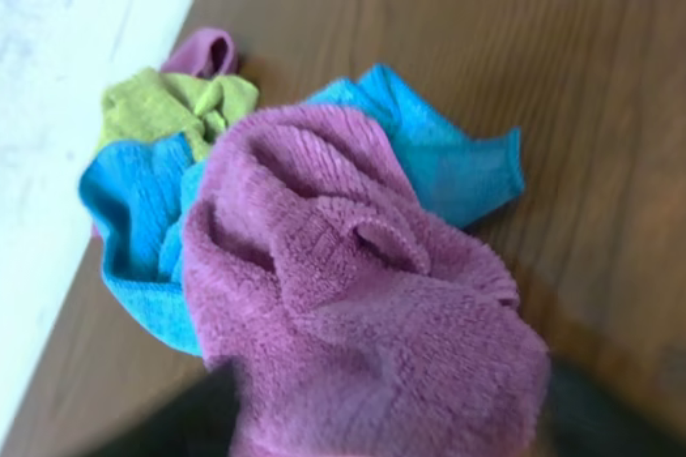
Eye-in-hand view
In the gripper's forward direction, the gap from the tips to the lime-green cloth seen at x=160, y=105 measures 23.8 cm.
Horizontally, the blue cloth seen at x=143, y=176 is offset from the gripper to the left.
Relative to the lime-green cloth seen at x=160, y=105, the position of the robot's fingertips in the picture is lower.
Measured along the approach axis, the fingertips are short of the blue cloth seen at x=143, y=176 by 17.9 cm.
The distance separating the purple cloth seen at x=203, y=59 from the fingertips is 31.8 cm.
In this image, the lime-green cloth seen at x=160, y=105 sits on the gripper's left.
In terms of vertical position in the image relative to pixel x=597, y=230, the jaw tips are further down.
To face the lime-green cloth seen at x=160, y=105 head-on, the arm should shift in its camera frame up.
